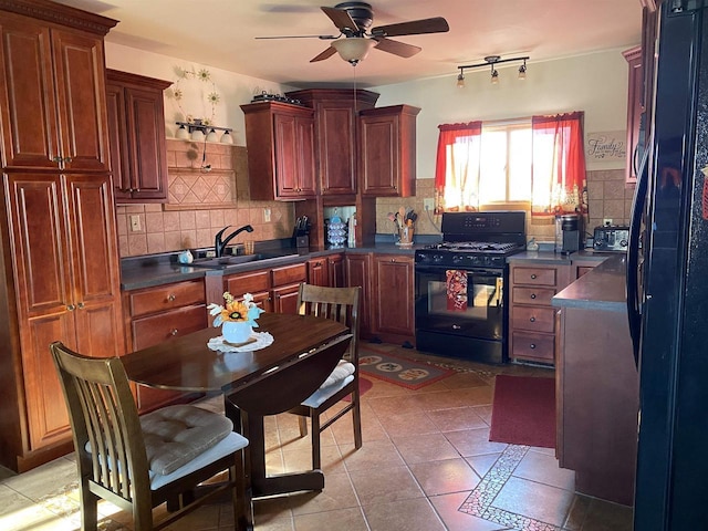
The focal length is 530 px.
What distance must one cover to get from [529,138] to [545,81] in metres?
0.48

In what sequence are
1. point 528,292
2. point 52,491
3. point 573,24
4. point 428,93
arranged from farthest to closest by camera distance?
point 428,93 → point 528,292 → point 573,24 → point 52,491

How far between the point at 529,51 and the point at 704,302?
11.1ft

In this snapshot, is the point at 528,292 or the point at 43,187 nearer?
the point at 43,187

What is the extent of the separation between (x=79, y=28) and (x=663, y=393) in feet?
10.2

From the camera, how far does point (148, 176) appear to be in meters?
3.56

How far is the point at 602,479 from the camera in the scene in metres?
2.36

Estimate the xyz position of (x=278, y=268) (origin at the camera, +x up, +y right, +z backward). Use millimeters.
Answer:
(-22, -602, -4234)

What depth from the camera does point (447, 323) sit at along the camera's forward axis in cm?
443

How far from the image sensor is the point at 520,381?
3836 mm

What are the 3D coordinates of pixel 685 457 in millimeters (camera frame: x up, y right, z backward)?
(-483, 834, -1341)

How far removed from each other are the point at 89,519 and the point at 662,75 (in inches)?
91.0

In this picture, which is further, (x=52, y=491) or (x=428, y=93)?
(x=428, y=93)

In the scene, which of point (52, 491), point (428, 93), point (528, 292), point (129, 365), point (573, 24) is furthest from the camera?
point (428, 93)

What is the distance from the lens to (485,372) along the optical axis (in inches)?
160

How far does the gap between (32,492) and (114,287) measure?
43.6 inches

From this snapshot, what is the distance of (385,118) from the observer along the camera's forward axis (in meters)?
4.91

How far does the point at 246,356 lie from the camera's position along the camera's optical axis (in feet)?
7.07

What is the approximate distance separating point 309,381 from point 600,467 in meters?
1.34

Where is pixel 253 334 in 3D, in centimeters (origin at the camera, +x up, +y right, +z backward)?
(-32, -46, -245)

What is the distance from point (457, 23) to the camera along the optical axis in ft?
11.1

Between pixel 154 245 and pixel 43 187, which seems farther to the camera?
pixel 154 245

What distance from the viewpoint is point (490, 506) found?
2336 mm
